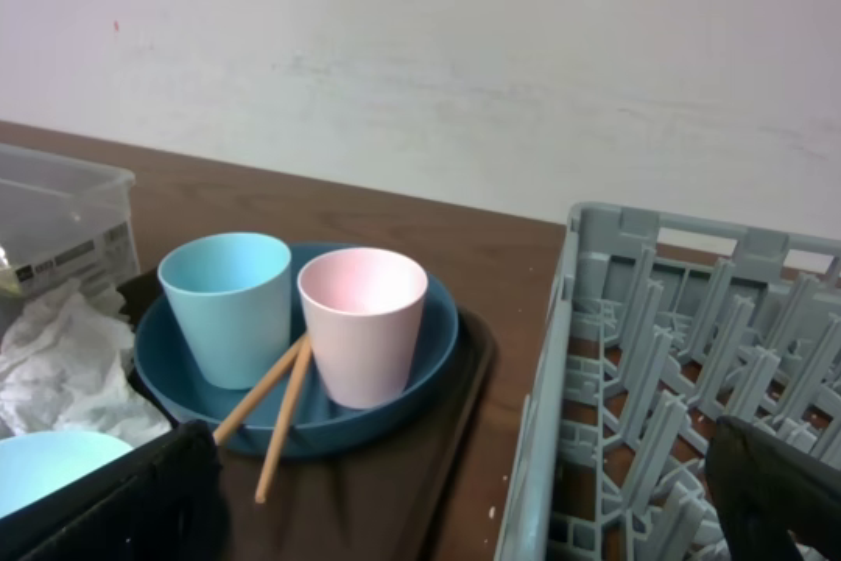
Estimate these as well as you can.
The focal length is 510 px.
Pushing the light-blue cup at <225, 275> in a straight line until it touches the pink cup at <363, 282>: which way does the light-blue cup at <225, 275> travel in the camera's view, left or right?
Options: right | left
Answer: right
Pushing it away from the image centre, which direction does the light-blue cup at <225, 275> go: right or left?
Options: left | right
Answer: left
